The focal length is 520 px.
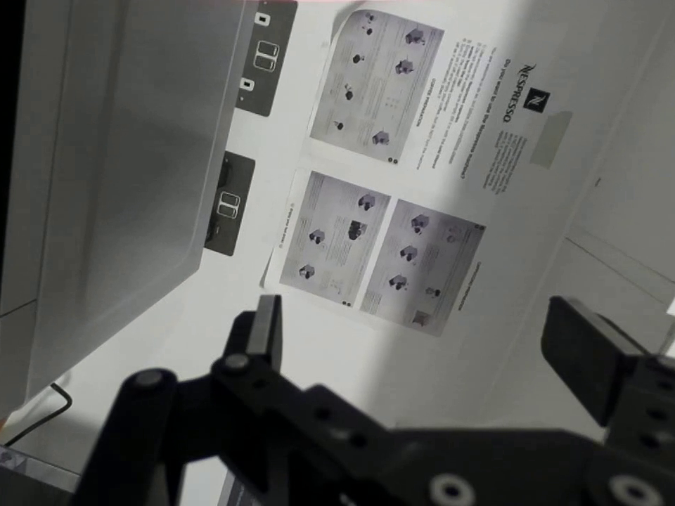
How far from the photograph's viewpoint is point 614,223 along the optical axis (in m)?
0.532

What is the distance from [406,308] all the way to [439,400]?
0.149 m

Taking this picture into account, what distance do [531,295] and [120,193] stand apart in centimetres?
54.1

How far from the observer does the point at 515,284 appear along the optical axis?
2.262 feet

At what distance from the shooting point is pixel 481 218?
0.672 m

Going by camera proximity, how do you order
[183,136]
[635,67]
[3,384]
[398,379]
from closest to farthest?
1. [3,384]
2. [183,136]
3. [635,67]
4. [398,379]

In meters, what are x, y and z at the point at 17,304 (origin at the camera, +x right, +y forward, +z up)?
(-0.168, 0.266, -0.027)

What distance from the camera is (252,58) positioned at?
661 millimetres

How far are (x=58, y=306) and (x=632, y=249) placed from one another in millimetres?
467

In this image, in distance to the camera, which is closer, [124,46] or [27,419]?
[124,46]

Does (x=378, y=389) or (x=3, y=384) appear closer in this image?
(x=3, y=384)

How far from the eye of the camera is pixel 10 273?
0.252 meters

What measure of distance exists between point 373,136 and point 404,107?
0.052m

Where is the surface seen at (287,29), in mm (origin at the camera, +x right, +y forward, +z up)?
(-62, 646, 280)

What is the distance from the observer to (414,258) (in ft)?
2.288

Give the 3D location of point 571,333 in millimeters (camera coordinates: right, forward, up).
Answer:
(68, 151, -23)

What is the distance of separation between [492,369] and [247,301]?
1.179ft

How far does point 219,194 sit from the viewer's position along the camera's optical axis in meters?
0.712

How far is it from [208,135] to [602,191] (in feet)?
1.437

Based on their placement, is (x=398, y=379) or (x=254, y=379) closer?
(x=254, y=379)

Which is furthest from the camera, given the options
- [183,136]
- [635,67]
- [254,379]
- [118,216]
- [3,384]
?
[635,67]

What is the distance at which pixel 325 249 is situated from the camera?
71.1 centimetres

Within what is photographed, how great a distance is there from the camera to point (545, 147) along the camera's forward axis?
25.22 inches
